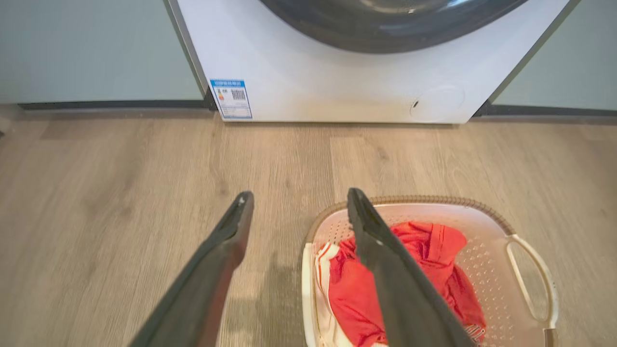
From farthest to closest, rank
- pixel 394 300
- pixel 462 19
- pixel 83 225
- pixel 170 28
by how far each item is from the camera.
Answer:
pixel 83 225 → pixel 170 28 → pixel 462 19 → pixel 394 300

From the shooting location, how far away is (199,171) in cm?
53.4

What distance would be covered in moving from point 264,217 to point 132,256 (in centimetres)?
25.8

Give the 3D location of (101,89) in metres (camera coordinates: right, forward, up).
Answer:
(-0.443, 0.491, 0.167)

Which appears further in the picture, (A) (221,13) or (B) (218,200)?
(B) (218,200)

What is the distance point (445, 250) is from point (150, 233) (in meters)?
0.537

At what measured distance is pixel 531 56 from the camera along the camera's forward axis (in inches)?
16.90

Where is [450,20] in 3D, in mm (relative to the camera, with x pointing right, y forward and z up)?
(204, 327, 209)

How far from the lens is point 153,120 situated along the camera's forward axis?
609mm

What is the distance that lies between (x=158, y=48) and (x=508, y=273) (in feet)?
2.157

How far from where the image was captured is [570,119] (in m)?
0.664

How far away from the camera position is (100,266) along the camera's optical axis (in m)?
0.425

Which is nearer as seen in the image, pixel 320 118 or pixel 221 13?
pixel 221 13

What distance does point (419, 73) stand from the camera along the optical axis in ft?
1.464

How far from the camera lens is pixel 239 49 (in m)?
0.404

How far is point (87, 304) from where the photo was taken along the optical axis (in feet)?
1.281

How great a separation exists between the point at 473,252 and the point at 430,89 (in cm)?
31.8

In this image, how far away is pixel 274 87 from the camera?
478 millimetres

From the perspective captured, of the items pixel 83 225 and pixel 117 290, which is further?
pixel 83 225

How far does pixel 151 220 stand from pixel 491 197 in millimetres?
730

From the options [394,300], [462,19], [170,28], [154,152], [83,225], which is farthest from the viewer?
[154,152]

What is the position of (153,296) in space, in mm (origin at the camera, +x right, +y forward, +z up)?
(-269, 401, -225)

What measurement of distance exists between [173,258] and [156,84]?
0.352m
